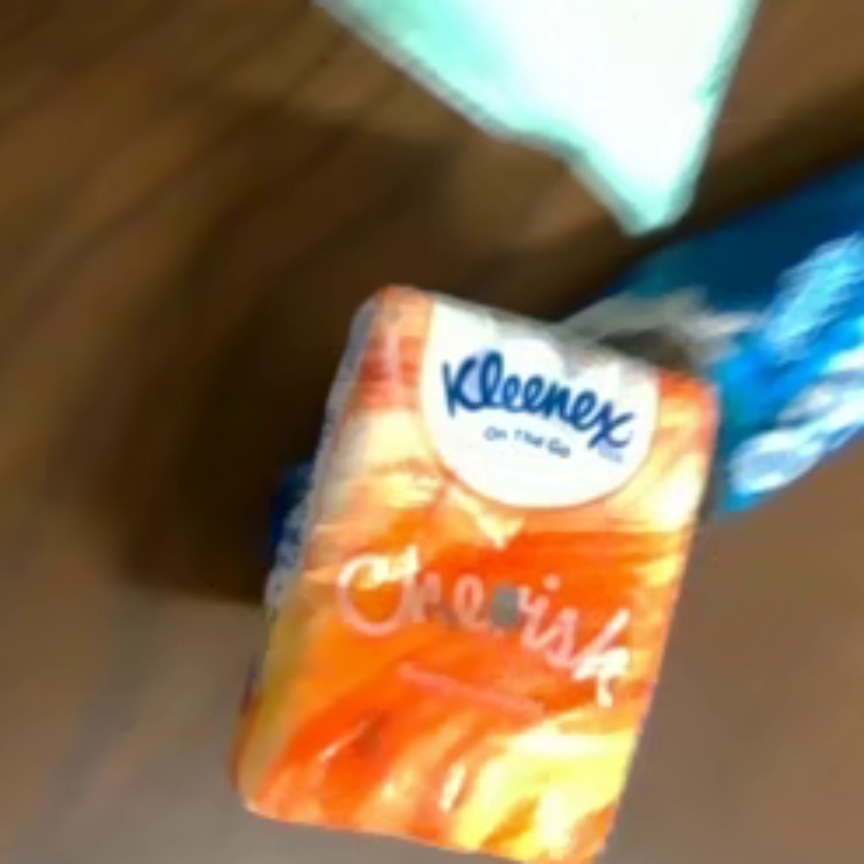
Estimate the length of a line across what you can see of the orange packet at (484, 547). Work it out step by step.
Actual size ≈ 6.8 cm
Edges: (410, 838), (541, 326)
Size in the image = √((541 - 410)² + (838 - 326)²) = 528 px
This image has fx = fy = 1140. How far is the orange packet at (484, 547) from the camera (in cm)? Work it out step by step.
Distance = focal length × actual size / size in the image = 1140 × 6.8 / 528 = 14.7 cm
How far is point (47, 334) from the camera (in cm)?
18.7
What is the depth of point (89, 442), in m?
0.188
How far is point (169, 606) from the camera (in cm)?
19.2
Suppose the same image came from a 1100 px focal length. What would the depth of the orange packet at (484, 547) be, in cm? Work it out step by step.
Distance = focal length × actual size / size in the image = 1100 × 6.8 / 528 = 14.2 cm
